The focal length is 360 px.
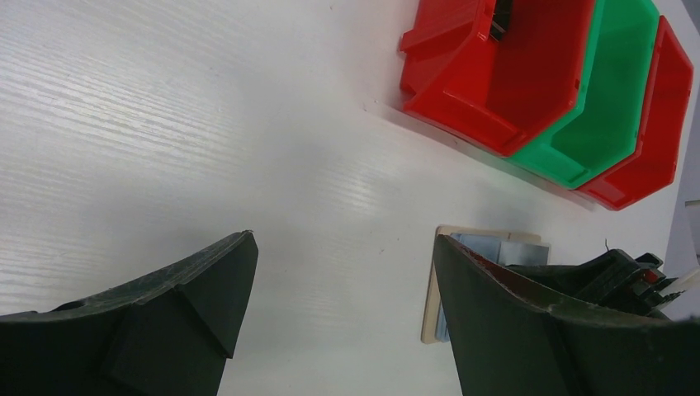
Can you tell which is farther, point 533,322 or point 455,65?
point 455,65

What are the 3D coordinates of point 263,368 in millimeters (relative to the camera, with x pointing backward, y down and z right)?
(-233, 109, -60)

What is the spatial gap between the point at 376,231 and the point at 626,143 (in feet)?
0.855

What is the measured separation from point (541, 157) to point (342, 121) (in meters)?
0.190

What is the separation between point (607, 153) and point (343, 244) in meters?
0.280

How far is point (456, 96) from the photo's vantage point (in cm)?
24.6

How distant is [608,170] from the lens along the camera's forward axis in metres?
0.354

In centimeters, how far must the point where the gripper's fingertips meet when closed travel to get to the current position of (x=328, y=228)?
10.3

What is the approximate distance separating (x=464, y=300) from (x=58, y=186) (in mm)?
187

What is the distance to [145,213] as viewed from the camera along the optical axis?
189 mm

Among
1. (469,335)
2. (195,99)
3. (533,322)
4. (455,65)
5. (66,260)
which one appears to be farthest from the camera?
(455,65)

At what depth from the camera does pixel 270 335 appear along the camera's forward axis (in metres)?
0.234

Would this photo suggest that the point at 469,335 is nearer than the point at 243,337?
Yes

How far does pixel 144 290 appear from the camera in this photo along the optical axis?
84 millimetres

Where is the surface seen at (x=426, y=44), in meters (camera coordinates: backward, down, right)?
(-0.244, -0.108, 0.049)

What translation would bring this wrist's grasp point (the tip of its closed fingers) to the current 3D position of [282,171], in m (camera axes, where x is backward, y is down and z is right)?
(-0.079, -0.036, -0.041)

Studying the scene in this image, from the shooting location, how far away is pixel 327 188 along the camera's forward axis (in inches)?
9.76

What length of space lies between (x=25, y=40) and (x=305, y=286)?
0.630 ft

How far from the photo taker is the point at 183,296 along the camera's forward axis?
3.49 inches

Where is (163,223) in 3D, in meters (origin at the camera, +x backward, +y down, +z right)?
(-0.194, 0.012, -0.104)

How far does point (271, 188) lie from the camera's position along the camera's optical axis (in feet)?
0.742

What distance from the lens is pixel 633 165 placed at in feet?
1.355

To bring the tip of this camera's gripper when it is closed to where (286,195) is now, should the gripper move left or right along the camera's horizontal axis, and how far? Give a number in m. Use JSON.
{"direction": "left", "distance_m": 0.039}

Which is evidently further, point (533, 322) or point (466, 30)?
point (466, 30)

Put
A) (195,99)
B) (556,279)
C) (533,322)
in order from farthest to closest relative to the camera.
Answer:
(556,279) > (195,99) > (533,322)

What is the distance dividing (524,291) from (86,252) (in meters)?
0.196

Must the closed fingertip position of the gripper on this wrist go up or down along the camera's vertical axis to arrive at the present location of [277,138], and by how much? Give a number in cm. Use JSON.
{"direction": "up", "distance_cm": 5.7}
